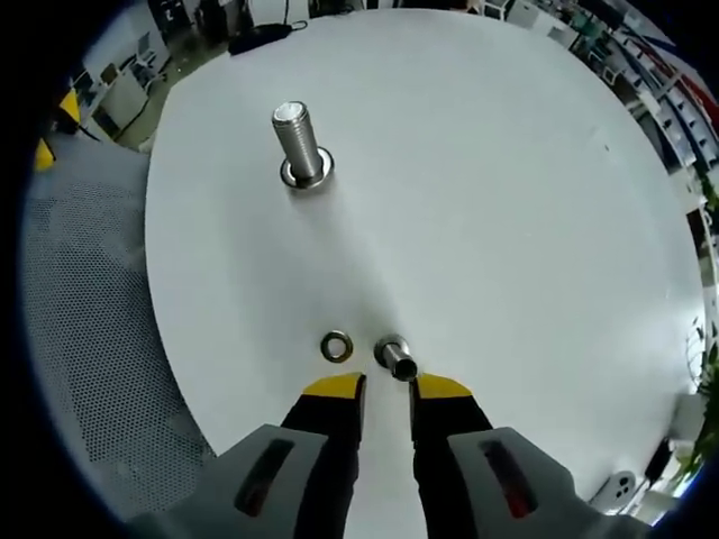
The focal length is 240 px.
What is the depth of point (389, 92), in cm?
17.9
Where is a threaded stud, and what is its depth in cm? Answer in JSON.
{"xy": [294, 137], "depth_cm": 10.2}
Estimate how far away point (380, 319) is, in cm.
13.6
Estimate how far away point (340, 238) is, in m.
0.15
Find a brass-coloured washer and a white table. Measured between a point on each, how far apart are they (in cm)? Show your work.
Brass-coloured washer: at (336, 346), depth: about 13.2 cm
White table: at (483, 202), depth: about 15.7 cm
Gap across the image: about 13.7 cm
Depth gap = 15.7 - 13.2 = 2.5 cm
Total distance = sqrt(gap across the image^2 + depth gap^2) = sqrt(13.7^2 + 2.5^2) = 13.9 cm
